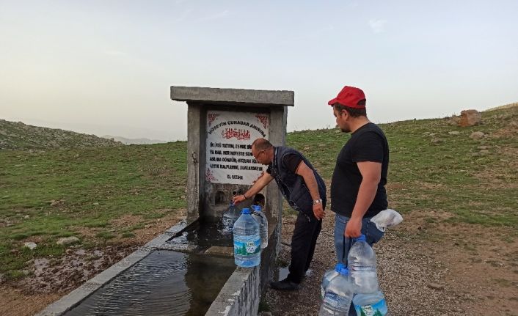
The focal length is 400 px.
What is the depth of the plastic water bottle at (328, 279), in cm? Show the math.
Edge pixels: (342, 264), (321, 297)
True size ≈ 32.5 cm
Apparent size = √((342 - 321)² + (297 - 264)²) = 39 px
Distance from the camera = focal length × true size / apparent size = 400 × 32.5 / 39 = 333.3 cm
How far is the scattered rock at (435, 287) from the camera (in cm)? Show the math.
Edge pixels: (427, 284), (444, 289)
True size ≈ 23.7 cm
Apparent size = √((444 - 427)² + (289 - 284)²) = 18 px
Distance from the camera = focal length × true size / apparent size = 400 × 23.7 / 18 = 526.7 cm
